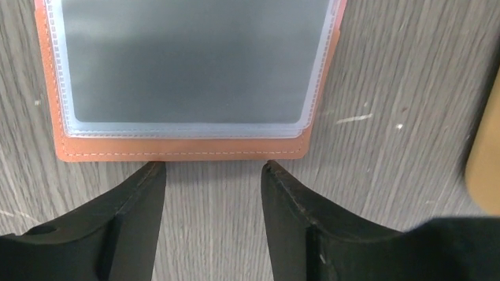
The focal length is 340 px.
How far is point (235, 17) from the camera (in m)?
0.114
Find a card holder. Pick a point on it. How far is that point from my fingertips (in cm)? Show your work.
Where the fingertips would meet: pixel (211, 166), depth ~ 14.9 cm
Card holder: pixel (188, 42), depth ~ 11.6 cm
Forward = object depth - fingertip depth = 11.6 - 14.9 = -3.3 cm
Right of the fingertips ~ -0.7 cm
Down from the fingertips ~ -4.6 cm
Straight-line distance = sqrt(forward**2 + right**2 + down**2) = sqrt((-3.3)**2 + (-0.7)**2 + (-4.6)**2) = 5.7 cm
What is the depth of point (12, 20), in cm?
11.2
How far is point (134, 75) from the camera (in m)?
0.119
